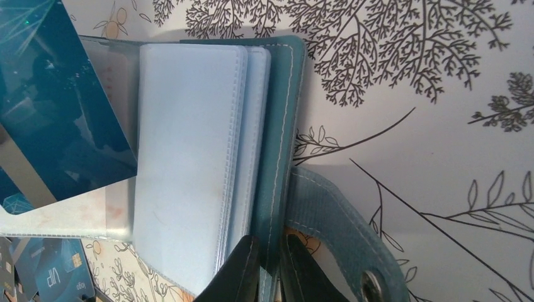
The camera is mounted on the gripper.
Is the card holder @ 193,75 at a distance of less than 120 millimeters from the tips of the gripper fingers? Yes
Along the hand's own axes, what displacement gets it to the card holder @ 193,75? Left 29 millimeters, up 55 millimeters, forward 26 millimeters
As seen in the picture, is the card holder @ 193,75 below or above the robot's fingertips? Above
